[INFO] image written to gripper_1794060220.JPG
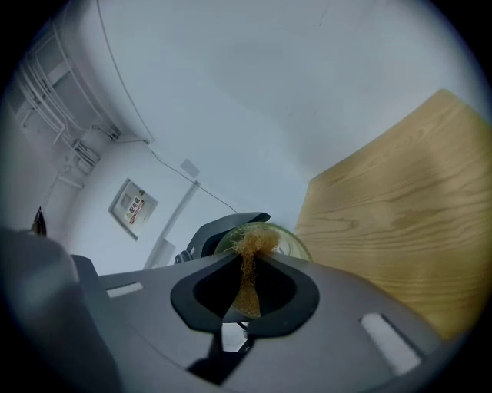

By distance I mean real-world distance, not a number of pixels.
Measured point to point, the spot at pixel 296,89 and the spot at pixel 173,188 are 1.210m apart.
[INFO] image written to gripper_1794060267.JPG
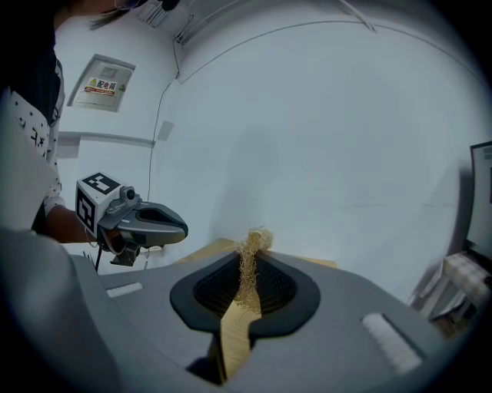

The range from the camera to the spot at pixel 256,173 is 0.531m.
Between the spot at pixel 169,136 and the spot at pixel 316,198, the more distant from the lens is the spot at pixel 169,136.
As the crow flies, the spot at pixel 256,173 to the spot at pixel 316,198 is 0.277m.
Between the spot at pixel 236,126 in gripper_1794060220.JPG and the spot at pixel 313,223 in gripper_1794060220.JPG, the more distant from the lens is the spot at pixel 236,126 in gripper_1794060220.JPG.
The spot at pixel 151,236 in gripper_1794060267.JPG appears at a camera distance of 0.122m.
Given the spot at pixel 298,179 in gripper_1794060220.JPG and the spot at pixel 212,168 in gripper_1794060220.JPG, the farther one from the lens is the spot at pixel 212,168 in gripper_1794060220.JPG.
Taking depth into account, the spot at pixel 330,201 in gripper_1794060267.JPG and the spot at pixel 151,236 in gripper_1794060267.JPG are 0.528m apart.
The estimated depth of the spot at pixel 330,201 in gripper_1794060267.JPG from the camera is 0.395m.
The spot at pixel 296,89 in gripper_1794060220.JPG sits 0.245m from the camera.
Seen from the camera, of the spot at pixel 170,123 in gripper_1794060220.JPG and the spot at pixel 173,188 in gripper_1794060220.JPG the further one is the spot at pixel 173,188 in gripper_1794060220.JPG.
